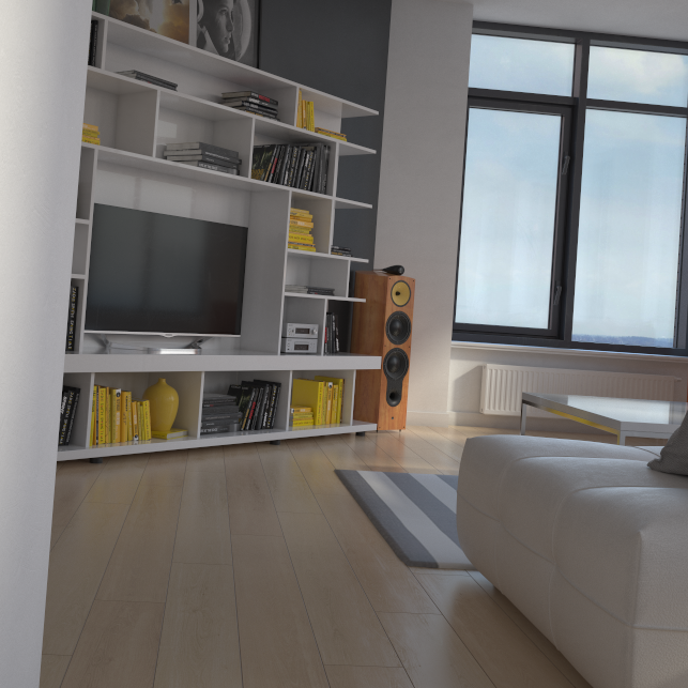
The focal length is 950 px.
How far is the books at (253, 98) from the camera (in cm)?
537.2
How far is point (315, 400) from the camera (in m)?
5.71
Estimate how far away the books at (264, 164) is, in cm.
541.7
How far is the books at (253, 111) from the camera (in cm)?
536.9
